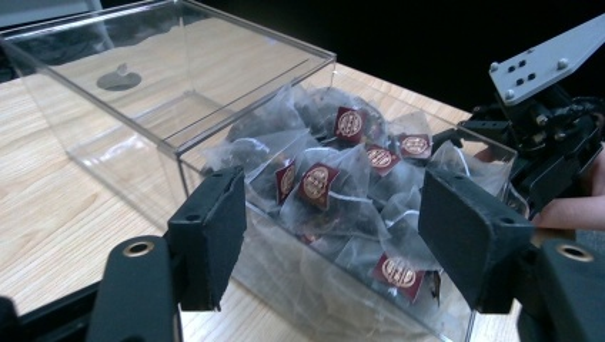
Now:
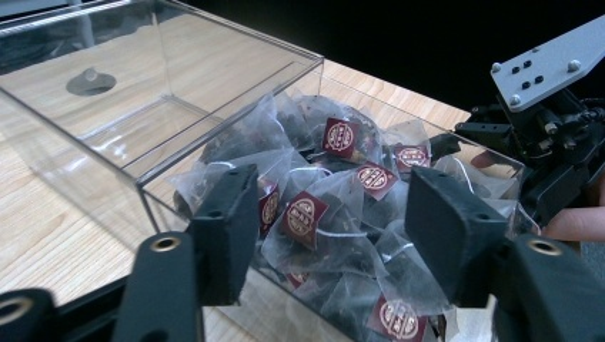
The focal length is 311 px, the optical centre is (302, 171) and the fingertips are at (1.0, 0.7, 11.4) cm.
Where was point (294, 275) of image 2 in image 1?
[308, 236]
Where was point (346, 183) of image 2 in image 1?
[354, 156]
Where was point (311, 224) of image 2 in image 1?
[325, 187]
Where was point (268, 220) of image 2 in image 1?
[286, 190]
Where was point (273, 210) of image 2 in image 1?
[290, 181]
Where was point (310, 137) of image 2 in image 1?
[322, 126]
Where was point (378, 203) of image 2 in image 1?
[383, 179]
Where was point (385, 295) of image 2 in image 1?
[387, 254]
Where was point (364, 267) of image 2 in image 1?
[369, 231]
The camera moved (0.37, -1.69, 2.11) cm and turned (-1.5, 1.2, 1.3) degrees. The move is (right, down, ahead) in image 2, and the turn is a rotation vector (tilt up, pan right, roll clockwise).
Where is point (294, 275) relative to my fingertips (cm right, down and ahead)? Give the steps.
Match in image 1: (308, 236)
Lens distortion: small
Without the rotation = (308, 236) rotated by (1.5, -1.2, -1.3) degrees = (303, 227)
Disparity in y = 227 - 275 = -48 px
Pixels from centre = 227 - 171 = 56 px
Depth = (focal length * move down - pixels from centre * move ahead) / disparity = (311 * (-1.69) - 56 * 2.11) / (-48) = (-525.59 - 118.16) / (-48) = -643.75 / (-48) = 13.4 cm
Right of the camera = (x - centre x) * depth / focal length = (294 - 302) * 13.4 / 311 = -0.3 cm
Down from the camera = (y - centre y) * depth / focal length = (275 - 171) * 13.4 / 311 = 4.5 cm
From the fingertips = (right, down, depth) - fingertips = (-0.3, 4.5, 13.4) - (1.0, 0.7, 11.4) = (-1.3, 3.8, 2.0) cm
Between the fingers? no
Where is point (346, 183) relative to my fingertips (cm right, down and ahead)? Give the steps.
Match in image 1: (354, 156)
Lens distortion: small
Without the rotation = (354, 156) rotated by (1.5, -1.2, -1.3) degrees = (347, 147)
Disparity in y = 147 - 183 = -36 px
Pixels from centre = 147 - 171 = -24 px
Depth = (focal length * move down - pixels from centre * move ahead) / disparity = (311 * (-1.69) - (-24) * 2.11) / (-36) = (-525.59 - (-50.64)) / (-36) = -474.95 / (-36) = 13.2 cm
Right of the camera = (x - centre x) * depth / focal length = (346 - 302) * 13.2 / 311 = 1.9 cm
Down from the camera = (y - centre y) * depth / focal length = (183 - 171) * 13.2 / 311 = 0.5 cm
From the fingertips = (right, down, depth) - fingertips = (1.9, 0.5, 13.2) - (1.0, 0.7, 11.4) = (0.9, -0.2, 1.8) cm
Between the fingers? no
